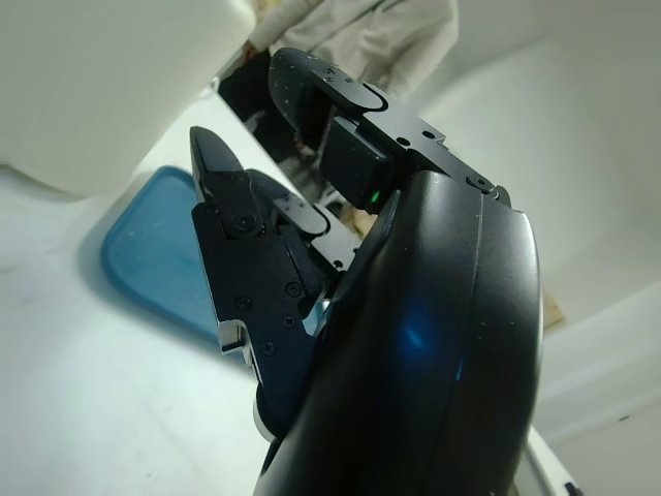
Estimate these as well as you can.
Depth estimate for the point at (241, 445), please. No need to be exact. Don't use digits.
twenty-one centimetres
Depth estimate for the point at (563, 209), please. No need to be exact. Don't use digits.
three hundred fifteen centimetres
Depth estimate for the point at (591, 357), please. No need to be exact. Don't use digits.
two hundred sixty-six centimetres
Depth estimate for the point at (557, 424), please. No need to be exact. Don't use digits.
two hundred sixty-three centimetres
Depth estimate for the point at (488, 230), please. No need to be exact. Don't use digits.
seven centimetres
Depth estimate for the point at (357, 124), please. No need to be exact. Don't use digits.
nine centimetres
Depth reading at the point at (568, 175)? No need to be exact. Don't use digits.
three hundred eight centimetres
